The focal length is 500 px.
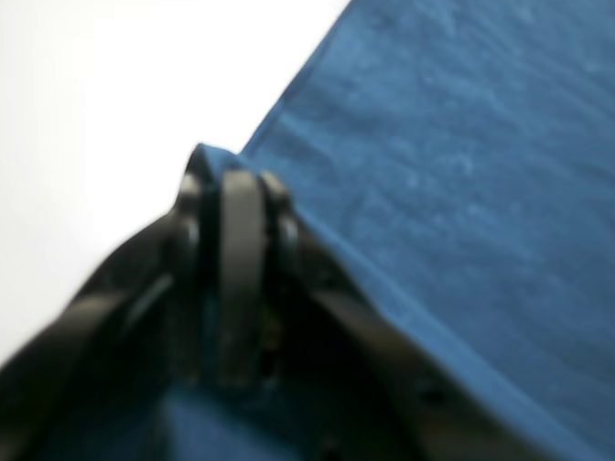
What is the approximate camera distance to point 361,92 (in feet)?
0.707

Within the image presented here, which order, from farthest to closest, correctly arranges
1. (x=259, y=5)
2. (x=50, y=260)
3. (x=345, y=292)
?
1. (x=259, y=5)
2. (x=50, y=260)
3. (x=345, y=292)

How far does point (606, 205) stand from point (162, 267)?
22.5cm

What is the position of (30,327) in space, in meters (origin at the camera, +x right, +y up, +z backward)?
(-0.086, -0.030, -0.142)

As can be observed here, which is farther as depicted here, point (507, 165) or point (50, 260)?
point (507, 165)

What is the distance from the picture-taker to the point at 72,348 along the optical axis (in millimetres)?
64

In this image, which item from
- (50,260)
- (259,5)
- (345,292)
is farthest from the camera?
(259,5)

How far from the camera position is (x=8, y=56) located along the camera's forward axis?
0.540 ft

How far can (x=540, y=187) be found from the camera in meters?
0.237

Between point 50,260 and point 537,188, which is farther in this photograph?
point 537,188

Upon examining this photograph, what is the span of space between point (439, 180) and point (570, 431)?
10.7cm

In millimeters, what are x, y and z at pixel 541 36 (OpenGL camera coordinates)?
(111, 95, -265)

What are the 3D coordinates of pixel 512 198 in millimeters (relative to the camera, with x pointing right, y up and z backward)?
(85, 14, -229)

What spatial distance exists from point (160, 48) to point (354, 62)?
0.082m

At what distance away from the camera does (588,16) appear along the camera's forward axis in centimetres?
28.1

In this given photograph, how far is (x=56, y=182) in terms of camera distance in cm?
15.8

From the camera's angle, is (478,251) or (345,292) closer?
(345,292)

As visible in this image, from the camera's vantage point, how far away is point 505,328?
21.1 cm

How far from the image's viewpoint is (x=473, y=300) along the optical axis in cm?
20.9

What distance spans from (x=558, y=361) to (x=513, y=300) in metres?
0.029

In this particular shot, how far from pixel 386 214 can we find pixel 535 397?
89 millimetres

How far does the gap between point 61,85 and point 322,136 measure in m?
0.101

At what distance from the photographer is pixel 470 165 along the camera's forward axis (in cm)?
22.6
